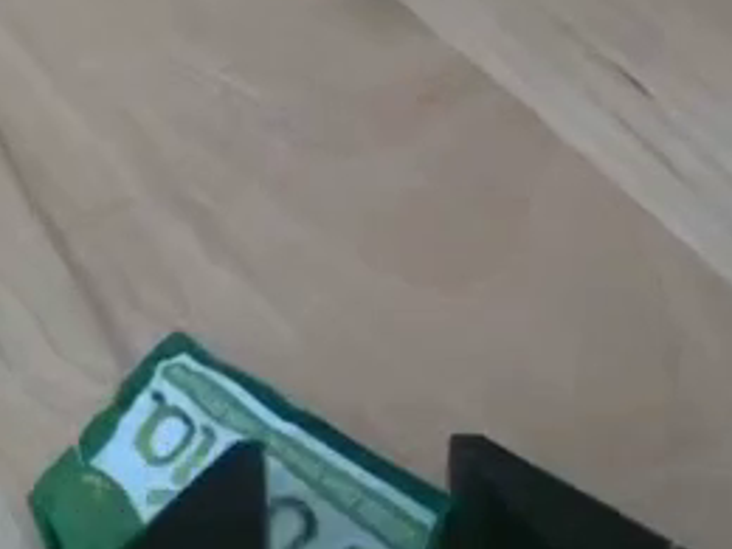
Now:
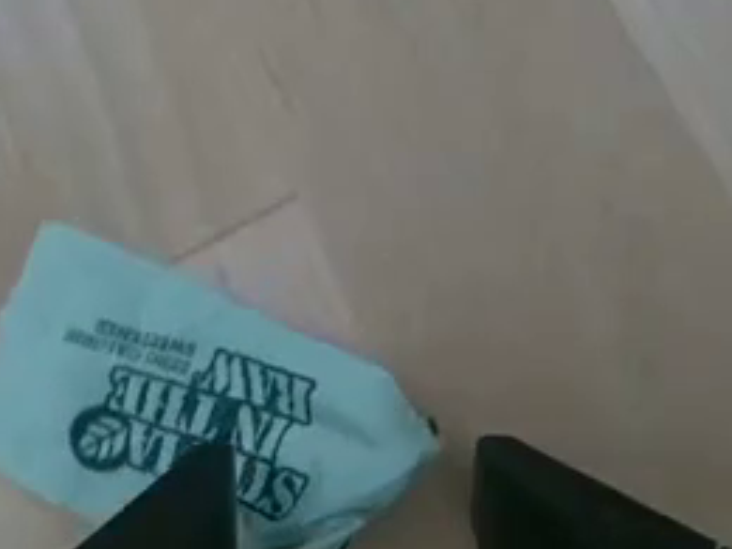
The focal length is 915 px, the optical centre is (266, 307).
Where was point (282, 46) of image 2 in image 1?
out of view
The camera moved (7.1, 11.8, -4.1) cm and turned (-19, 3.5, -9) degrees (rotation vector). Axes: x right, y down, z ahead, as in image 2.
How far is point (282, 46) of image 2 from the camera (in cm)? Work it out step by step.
Match in image 1: out of view, so can't triangulate
Depth by eye ≈ 12.5 cm
